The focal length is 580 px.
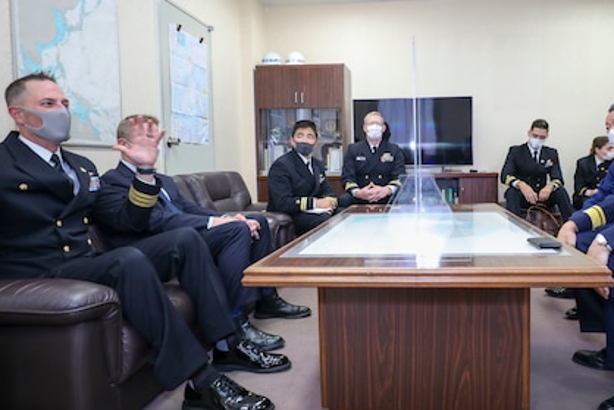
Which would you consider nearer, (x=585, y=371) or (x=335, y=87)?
(x=585, y=371)

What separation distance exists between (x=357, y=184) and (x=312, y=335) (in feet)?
6.59

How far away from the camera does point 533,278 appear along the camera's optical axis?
4.17 ft

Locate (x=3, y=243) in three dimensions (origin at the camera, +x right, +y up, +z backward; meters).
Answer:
(-0.95, -0.12, -1.90)

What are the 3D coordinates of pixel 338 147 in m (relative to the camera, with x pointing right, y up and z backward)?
(0.32, 0.57, -5.83)

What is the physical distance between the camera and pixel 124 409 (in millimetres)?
1779

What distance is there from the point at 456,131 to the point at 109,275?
183 inches

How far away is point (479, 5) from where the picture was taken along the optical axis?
5894 mm

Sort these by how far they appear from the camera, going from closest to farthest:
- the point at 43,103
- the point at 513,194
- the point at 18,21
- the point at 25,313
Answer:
the point at 25,313 → the point at 43,103 → the point at 18,21 → the point at 513,194

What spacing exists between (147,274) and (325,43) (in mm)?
4779

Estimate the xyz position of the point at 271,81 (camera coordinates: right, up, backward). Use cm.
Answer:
(-34, 120, -575)

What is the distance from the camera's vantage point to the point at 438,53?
5976 mm

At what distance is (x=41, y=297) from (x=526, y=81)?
5.44m

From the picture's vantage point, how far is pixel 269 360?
229 centimetres

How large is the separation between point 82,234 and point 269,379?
862 mm

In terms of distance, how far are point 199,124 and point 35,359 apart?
3.29 meters

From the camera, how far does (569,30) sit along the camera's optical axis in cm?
575

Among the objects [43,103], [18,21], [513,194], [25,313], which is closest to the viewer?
[25,313]

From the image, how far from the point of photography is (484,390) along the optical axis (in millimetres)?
1712

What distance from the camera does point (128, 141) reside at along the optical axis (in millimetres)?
2481

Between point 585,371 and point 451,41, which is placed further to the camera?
point 451,41

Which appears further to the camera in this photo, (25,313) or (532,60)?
(532,60)

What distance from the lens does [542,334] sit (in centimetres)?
266
